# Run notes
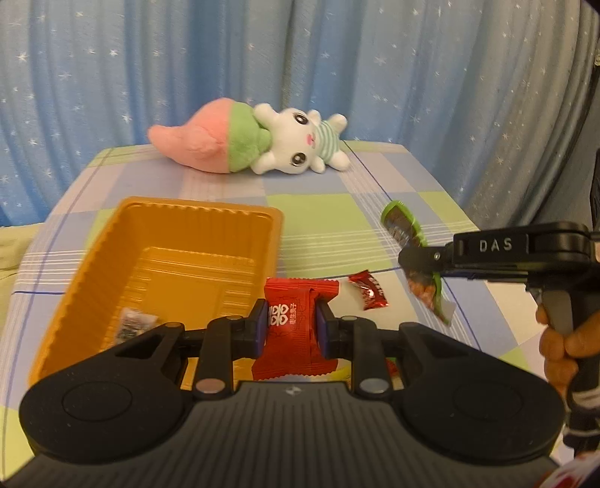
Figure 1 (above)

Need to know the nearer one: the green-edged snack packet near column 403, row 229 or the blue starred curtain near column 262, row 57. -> the green-edged snack packet
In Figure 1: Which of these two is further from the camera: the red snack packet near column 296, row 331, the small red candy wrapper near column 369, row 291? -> the small red candy wrapper
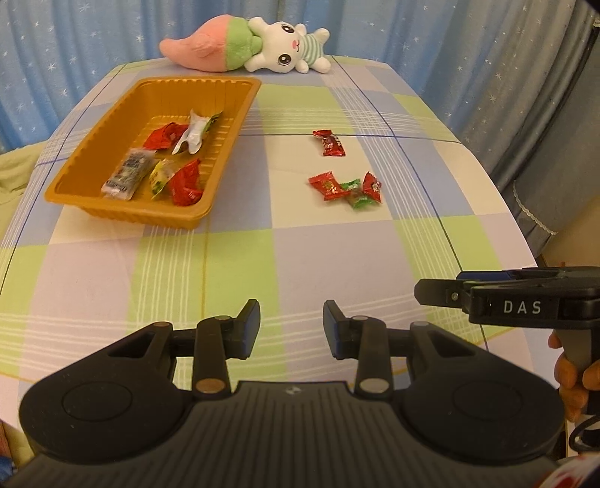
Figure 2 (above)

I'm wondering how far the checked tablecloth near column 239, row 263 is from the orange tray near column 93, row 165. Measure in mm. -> 240 millimeters
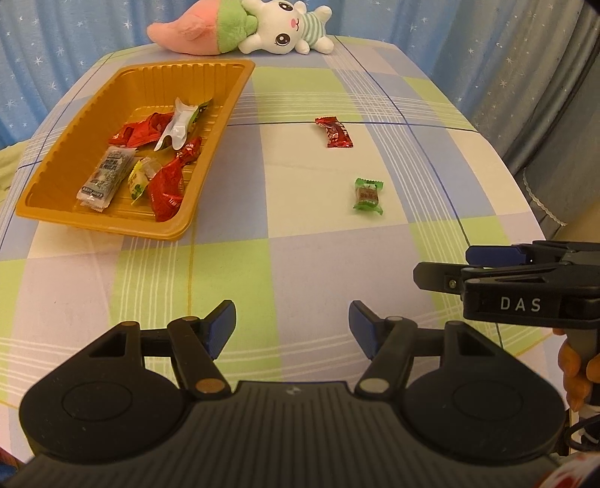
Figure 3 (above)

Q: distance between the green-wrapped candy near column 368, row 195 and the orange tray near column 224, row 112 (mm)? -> 166 millimeters
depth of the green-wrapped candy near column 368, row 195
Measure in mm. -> 276 millimeters
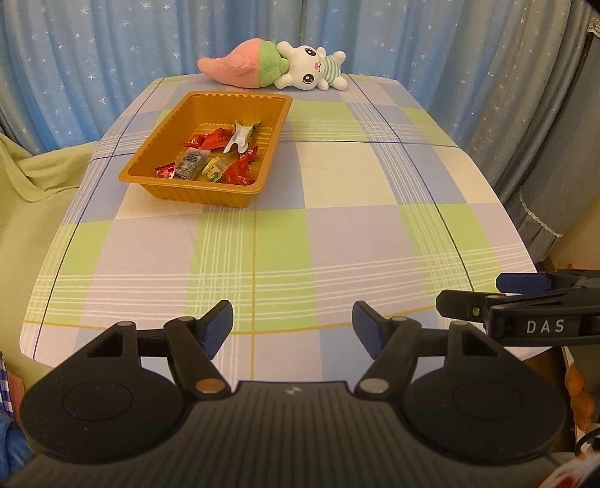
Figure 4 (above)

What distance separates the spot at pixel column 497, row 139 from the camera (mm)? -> 1040 millimeters
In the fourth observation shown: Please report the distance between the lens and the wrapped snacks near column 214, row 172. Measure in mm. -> 411 millimeters
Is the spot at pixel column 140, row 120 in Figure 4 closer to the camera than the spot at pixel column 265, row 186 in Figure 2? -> no
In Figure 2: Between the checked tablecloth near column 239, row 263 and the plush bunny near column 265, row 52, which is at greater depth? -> the plush bunny
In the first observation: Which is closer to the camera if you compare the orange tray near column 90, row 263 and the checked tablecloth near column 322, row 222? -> the orange tray
